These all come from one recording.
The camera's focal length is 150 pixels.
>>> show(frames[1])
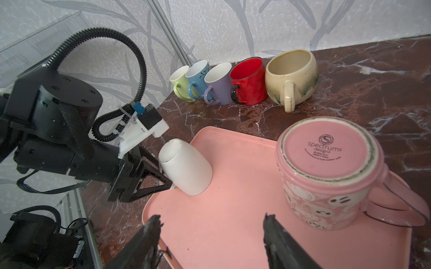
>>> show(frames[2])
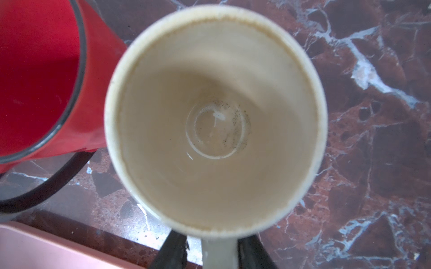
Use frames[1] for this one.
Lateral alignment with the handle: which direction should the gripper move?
right
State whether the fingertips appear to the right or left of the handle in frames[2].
right
